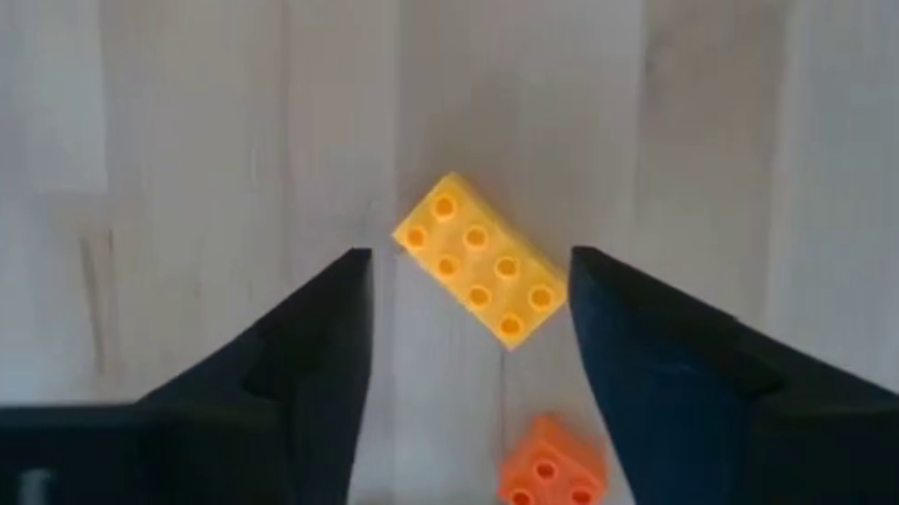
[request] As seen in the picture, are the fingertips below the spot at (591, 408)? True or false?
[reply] False.
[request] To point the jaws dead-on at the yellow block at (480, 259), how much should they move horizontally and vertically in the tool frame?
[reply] Right 1.6 centimeters and down 5.2 centimeters.
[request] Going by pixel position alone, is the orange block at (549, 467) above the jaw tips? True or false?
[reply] False.
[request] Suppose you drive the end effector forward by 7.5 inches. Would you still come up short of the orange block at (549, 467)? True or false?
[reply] False.
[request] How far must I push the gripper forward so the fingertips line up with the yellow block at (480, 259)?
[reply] 10.3 centimeters.
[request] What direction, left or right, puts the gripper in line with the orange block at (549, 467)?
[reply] Right.
